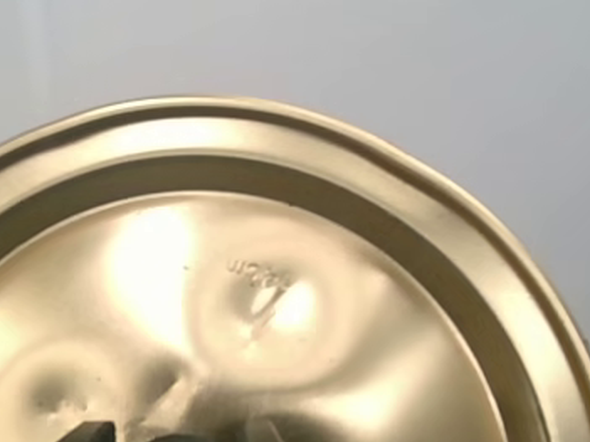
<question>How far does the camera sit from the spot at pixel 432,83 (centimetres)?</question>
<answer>36.4 centimetres</answer>
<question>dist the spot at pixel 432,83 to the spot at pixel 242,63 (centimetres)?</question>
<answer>10.3 centimetres</answer>
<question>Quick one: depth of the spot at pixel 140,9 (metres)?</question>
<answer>0.373 metres</answer>
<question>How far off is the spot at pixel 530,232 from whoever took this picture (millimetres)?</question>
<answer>369 millimetres</answer>
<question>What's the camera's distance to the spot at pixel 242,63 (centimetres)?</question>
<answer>36.7 centimetres</answer>
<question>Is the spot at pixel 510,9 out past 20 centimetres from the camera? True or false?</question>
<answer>True</answer>
